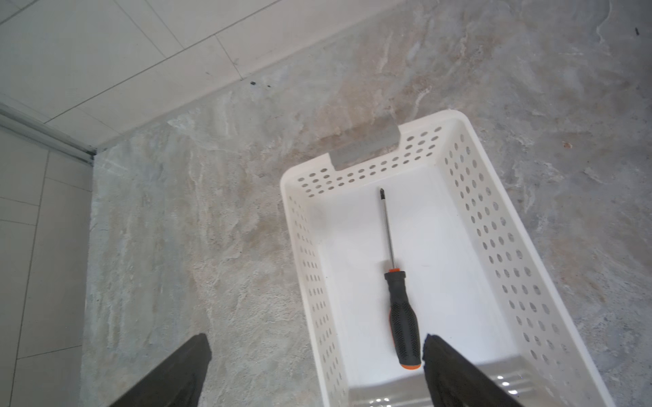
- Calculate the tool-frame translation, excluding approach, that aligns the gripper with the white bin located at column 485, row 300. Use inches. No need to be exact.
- Right 7 in, then down 5 in.
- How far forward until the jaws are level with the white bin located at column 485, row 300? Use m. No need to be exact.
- 0.12 m.
